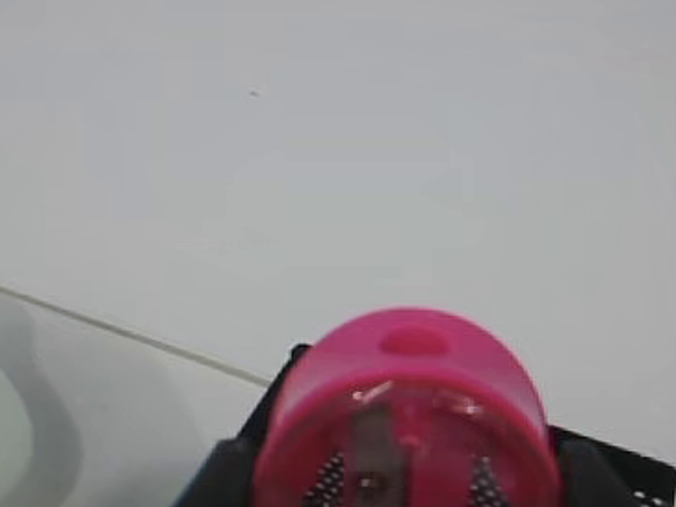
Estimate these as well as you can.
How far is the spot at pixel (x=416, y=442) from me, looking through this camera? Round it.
Roughly 10 centimeters from the viewpoint.
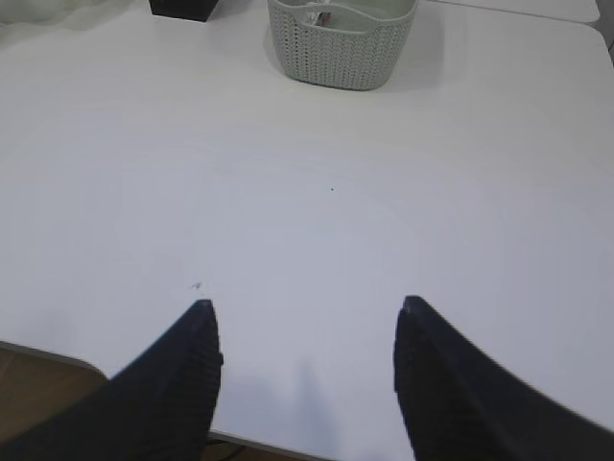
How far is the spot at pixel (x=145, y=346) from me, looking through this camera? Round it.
Roughly 33 centimeters from the viewpoint.
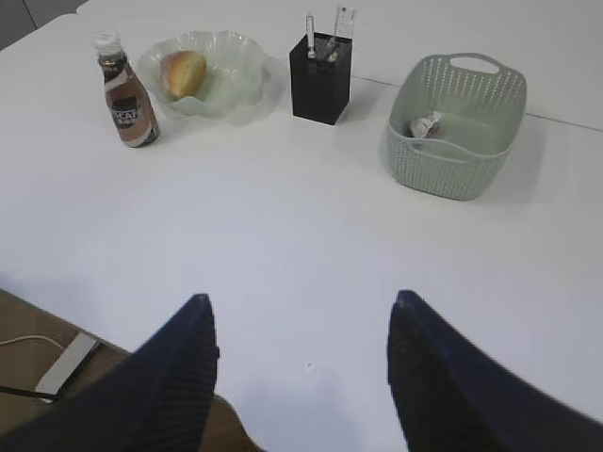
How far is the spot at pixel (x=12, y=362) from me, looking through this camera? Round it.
Roughly 133 centimeters from the viewpoint.
